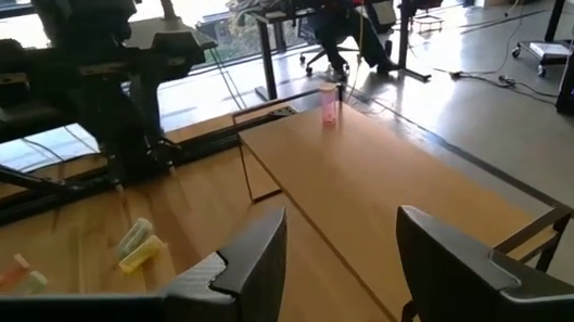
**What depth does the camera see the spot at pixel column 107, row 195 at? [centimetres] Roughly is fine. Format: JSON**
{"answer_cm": 74}

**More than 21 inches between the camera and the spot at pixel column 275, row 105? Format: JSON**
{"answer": true}

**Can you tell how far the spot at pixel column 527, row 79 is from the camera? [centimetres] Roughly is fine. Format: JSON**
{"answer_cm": 288}

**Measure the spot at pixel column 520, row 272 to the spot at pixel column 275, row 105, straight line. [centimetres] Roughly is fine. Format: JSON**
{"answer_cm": 95}

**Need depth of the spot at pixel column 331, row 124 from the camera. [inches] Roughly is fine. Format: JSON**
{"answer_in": 23}

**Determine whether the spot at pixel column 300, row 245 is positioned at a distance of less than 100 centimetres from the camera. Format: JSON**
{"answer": true}

